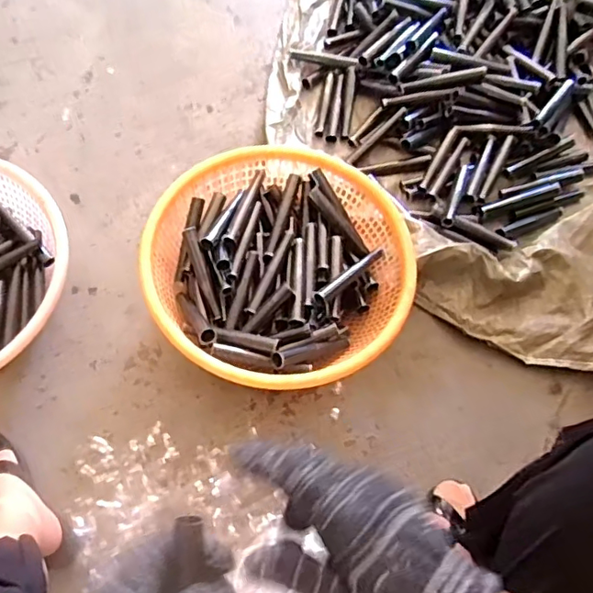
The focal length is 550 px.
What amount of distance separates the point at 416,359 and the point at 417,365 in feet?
0.034

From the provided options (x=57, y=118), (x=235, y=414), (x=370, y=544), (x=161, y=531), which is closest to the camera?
(x=370, y=544)

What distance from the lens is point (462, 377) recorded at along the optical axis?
0.922 metres

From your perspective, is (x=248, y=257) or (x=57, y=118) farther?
(x=57, y=118)

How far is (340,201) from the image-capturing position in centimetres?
93.8

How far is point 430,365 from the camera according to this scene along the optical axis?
916mm

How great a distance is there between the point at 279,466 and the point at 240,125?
2.926 feet

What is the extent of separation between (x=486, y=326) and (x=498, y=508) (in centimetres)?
48.6

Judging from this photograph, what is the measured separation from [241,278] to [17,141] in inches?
21.43

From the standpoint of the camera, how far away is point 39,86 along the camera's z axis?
106.9cm

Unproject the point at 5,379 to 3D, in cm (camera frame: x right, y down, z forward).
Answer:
(-47.2, 13.6, 81.1)

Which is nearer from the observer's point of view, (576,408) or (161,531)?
(161,531)

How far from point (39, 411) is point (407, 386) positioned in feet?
1.915

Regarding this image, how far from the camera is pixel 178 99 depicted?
1.103 metres

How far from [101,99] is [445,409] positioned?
2.859 feet

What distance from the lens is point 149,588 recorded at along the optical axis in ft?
0.893

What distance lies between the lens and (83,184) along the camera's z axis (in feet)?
3.244

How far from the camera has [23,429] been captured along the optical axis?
785 mm

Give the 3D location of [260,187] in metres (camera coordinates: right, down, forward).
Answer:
(-0.070, -0.180, 0.938)

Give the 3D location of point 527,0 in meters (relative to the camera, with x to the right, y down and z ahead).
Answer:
(0.425, -0.560, 1.165)

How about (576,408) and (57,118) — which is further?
(57,118)

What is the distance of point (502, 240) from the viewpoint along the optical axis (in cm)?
99.2

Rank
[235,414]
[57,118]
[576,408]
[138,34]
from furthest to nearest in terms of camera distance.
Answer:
[138,34] > [57,118] > [576,408] > [235,414]
